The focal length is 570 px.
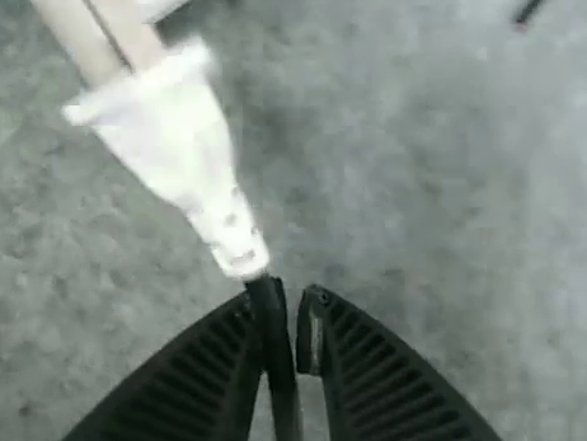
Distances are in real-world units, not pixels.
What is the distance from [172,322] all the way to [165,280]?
11mm

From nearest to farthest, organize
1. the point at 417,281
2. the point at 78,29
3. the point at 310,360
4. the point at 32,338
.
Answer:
1. the point at 78,29
2. the point at 310,360
3. the point at 32,338
4. the point at 417,281

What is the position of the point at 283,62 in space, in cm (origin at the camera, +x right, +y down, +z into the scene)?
(-0.2, -4.0, 14.6)

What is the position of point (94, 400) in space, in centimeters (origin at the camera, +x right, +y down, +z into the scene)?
(-4.9, 4.5, 14.7)

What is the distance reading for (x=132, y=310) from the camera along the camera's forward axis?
146 mm

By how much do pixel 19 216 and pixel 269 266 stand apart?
2.37 inches

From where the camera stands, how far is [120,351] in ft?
0.482

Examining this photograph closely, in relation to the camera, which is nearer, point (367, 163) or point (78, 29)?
point (78, 29)

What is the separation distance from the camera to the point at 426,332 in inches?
6.67

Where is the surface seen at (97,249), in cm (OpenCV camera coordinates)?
(-4.7, 0.7, 14.2)

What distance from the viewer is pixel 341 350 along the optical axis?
0.108 m

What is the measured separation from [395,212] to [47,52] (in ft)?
0.313

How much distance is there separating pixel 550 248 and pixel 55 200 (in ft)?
0.467

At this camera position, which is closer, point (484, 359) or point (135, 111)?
point (135, 111)

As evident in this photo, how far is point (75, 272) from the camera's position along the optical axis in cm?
14.2

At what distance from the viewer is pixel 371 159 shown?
0.513ft

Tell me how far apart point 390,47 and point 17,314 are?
0.114 m

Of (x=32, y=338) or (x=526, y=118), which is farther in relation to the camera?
(x=526, y=118)

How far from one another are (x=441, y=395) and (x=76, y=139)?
9.9 centimetres

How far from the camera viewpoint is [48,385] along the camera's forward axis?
0.144m

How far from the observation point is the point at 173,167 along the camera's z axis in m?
0.083

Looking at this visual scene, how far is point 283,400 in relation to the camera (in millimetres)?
119

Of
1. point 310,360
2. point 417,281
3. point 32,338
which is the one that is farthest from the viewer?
point 417,281
